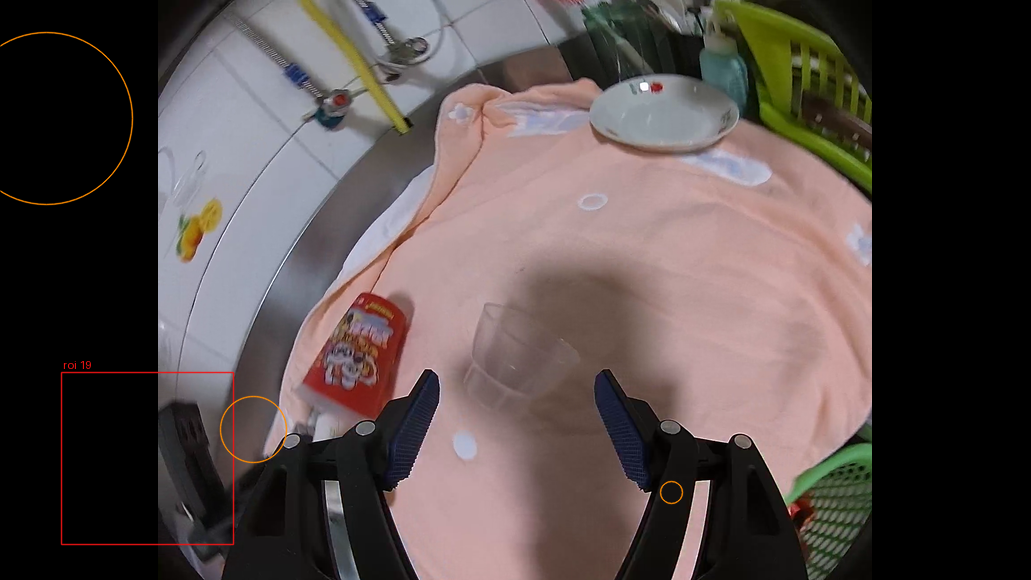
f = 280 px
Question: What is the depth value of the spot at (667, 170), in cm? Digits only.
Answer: 20.8

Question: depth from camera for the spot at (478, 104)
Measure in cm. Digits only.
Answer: 35.3

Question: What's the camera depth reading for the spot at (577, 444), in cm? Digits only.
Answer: 14.7

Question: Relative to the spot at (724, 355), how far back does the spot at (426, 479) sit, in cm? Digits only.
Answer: 4.8

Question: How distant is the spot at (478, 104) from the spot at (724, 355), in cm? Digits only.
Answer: 45.3

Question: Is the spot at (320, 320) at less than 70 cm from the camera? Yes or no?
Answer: yes

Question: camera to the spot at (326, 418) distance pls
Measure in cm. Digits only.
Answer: 18.4

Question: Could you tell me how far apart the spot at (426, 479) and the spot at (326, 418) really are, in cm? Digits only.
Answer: 10.4

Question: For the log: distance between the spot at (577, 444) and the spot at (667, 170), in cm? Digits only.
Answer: 24.4

